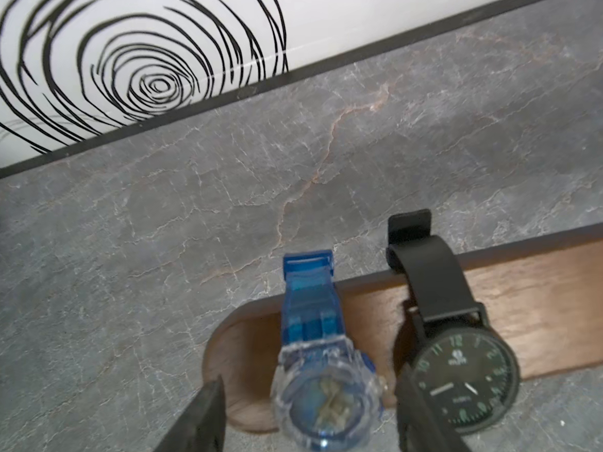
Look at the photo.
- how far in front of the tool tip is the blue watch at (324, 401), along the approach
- about 1.2 centimeters
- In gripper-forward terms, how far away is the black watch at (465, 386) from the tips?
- about 1.9 centimeters
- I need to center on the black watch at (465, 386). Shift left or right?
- right
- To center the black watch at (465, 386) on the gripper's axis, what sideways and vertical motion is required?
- right: 5.5 centimeters; down: 2.2 centimeters
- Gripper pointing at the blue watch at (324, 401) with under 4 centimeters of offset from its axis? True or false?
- true
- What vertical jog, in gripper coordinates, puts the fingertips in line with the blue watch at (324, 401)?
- down: 2.0 centimeters
